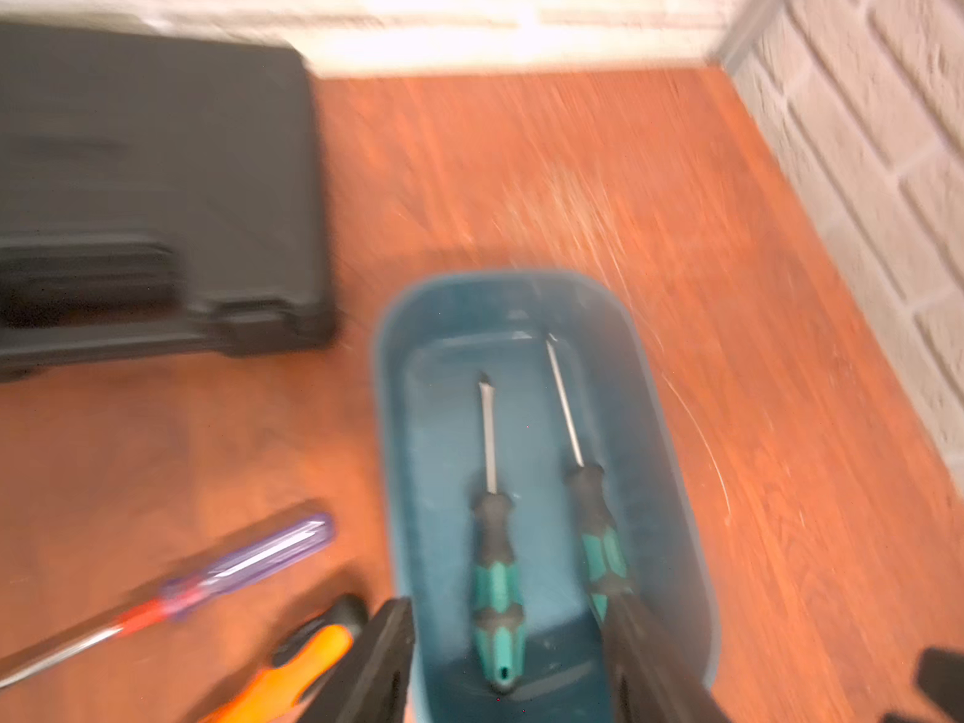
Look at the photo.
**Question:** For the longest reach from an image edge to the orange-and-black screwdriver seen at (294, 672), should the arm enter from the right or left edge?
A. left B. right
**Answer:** B.

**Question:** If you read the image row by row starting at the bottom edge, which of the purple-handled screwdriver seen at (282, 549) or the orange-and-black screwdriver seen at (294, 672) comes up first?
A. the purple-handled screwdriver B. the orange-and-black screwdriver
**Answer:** B.

